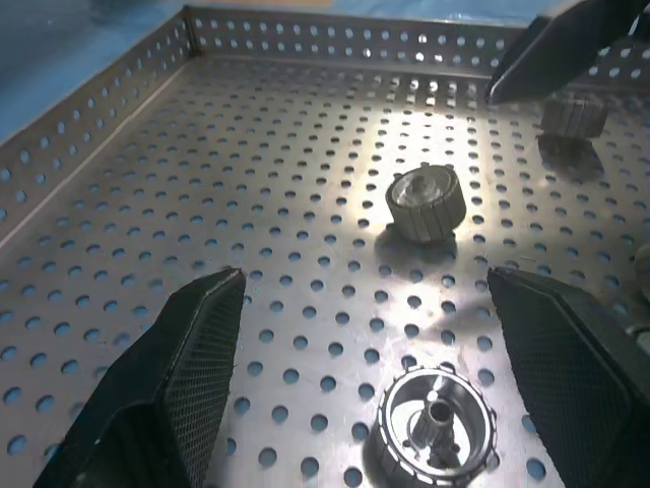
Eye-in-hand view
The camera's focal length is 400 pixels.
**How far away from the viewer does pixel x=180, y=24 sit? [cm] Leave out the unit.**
33.6

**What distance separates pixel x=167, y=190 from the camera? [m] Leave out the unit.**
0.232

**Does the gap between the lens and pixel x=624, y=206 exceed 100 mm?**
yes

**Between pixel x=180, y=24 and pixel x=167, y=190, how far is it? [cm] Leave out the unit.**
19.0

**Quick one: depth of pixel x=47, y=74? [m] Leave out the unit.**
0.333

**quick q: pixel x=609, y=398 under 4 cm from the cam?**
no

